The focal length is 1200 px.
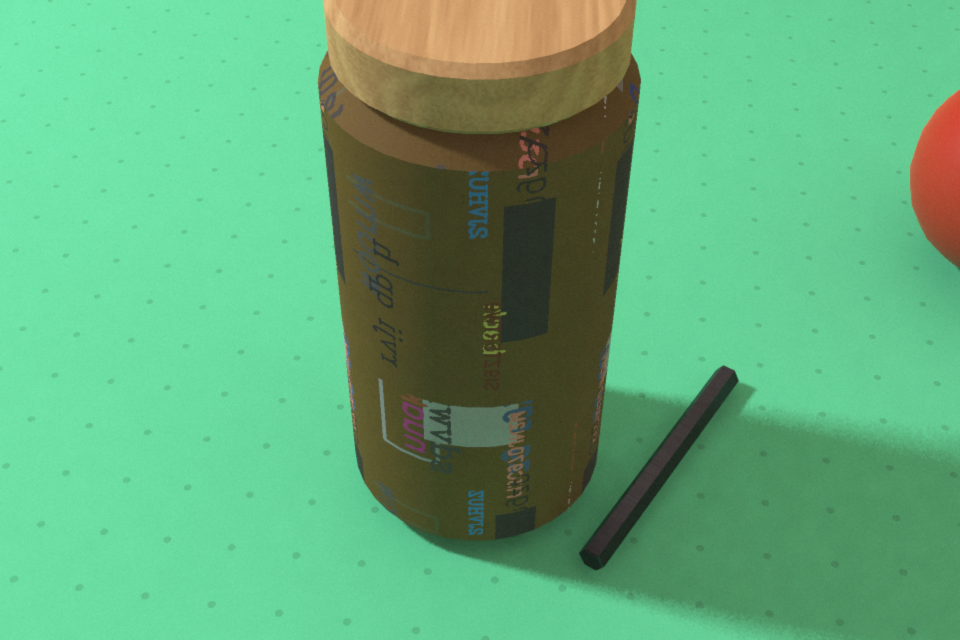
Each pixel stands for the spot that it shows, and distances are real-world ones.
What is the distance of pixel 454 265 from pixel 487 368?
30 mm

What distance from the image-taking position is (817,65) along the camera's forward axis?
0.469 meters

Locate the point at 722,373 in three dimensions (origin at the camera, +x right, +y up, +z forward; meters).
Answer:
(0.069, -0.015, 0.342)

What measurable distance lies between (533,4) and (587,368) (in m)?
0.087

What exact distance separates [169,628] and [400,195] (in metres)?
0.129

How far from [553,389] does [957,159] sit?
15.8cm

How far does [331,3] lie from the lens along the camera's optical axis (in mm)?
225

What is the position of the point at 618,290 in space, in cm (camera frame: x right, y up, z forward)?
(4.3, 0.9, 37.6)

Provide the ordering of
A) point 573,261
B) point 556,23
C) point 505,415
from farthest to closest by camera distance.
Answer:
1. point 505,415
2. point 573,261
3. point 556,23

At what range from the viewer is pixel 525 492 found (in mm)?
291

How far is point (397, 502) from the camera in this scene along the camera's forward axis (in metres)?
0.301

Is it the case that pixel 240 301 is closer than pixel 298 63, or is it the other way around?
pixel 240 301

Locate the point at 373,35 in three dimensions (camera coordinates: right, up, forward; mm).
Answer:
(-19, 51, 216)

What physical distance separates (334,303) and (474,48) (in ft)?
0.554

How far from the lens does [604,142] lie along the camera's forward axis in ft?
0.749

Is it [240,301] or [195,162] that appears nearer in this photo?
[240,301]

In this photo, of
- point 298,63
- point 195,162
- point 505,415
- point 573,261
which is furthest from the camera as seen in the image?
point 298,63

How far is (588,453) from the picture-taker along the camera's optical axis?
302 millimetres

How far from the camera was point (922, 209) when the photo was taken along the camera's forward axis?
0.366 m

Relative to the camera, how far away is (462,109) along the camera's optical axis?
0.703 feet

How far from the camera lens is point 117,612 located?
11.50 inches

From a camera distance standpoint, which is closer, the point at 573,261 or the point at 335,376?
the point at 573,261

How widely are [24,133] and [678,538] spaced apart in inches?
10.90
